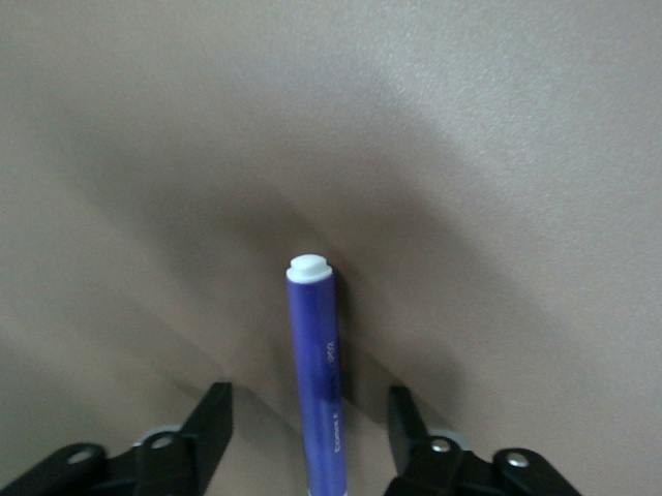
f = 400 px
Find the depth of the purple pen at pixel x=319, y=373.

The distance from the camera to the purple pen at pixel x=319, y=373 is 135 mm.

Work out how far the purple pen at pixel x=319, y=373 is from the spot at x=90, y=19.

A straight line from the purple pen at pixel x=319, y=373 to the spot at x=90, y=19 would be 131 mm long.

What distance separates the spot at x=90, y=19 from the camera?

Along the camera's viewing axis, the spot at x=90, y=19 is 119 mm out.

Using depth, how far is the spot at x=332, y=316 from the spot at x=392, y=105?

The vector from the spot at x=332, y=316 to the spot at x=392, y=105 has a length of 68 mm.

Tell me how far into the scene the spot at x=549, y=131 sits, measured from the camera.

Seen from the camera, the spot at x=549, y=131 lies at a depth of 115 mm.

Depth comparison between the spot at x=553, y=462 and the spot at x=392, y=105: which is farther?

Measured from the camera, the farther of the spot at x=553, y=462 and the spot at x=392, y=105 is the spot at x=553, y=462.

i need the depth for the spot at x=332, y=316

Relative to the camera, the spot at x=332, y=316 sits at a depth of 133 mm.

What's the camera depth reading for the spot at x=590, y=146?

The camera sees the spot at x=590, y=146 at a depth of 115 mm.

